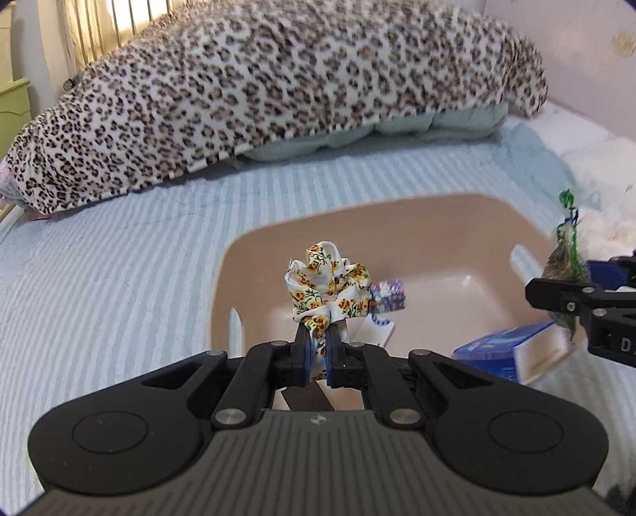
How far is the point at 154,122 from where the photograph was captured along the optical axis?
473 mm

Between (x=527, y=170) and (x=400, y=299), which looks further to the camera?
(x=527, y=170)

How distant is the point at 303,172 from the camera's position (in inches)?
22.31

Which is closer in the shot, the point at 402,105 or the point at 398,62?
the point at 398,62

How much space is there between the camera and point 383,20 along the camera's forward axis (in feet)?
1.475

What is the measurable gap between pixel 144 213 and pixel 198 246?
195 millimetres

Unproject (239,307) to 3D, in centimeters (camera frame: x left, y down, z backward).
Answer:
(7.2, 4.4, -25.9)

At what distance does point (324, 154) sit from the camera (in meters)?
0.625

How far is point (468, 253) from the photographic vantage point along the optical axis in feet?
1.087

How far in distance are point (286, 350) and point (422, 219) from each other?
0.799 feet

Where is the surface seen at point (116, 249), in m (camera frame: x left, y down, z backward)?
(0.352, -0.014, -0.431)

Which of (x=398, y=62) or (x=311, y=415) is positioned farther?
(x=398, y=62)

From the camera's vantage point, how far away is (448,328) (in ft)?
0.992

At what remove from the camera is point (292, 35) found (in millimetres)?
445

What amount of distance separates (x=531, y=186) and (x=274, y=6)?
0.671 m

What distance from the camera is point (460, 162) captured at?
56.7 centimetres

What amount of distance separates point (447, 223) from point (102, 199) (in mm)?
718

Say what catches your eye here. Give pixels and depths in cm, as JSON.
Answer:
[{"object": "blue box", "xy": [513, 349], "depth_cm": 17.2}, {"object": "scrunchie", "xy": [328, 284], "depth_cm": 16.2}, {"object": "bin", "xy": [222, 278], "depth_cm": 23.4}]
